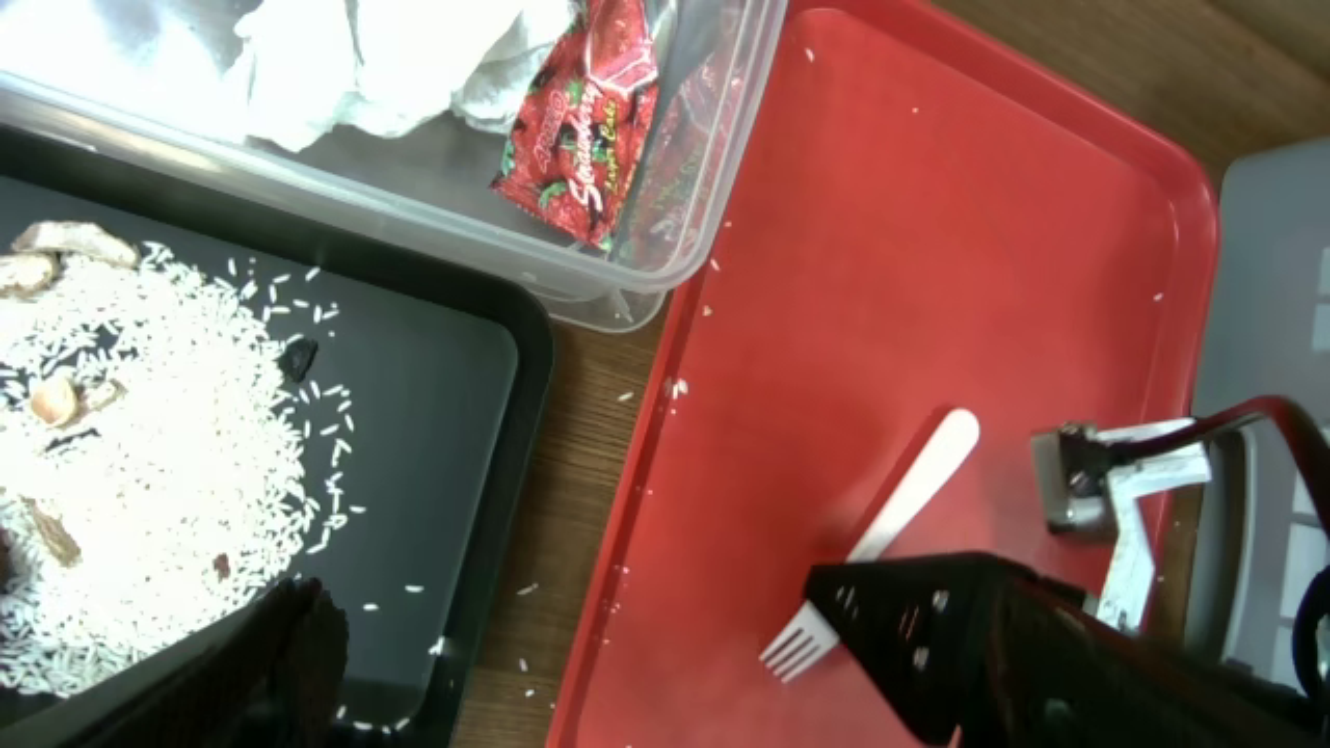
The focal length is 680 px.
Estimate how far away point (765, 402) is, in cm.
30.8
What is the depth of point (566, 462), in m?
0.283
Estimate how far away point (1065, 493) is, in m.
0.242
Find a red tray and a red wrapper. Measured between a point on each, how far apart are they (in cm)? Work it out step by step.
Red tray: at (963, 256), depth ≈ 34.4 cm
Red wrapper: at (584, 117), depth ≈ 27.2 cm
Difference in the image plane ≈ 18.9 cm
Depth difference = 34.4 - 27.2 = 7.2 cm
Distance = √(difference in the image plane² + depth difference²) = √(18.9² + 7.2²) = 20.2 cm
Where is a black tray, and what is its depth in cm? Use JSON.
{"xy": [441, 350], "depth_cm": 26.7}
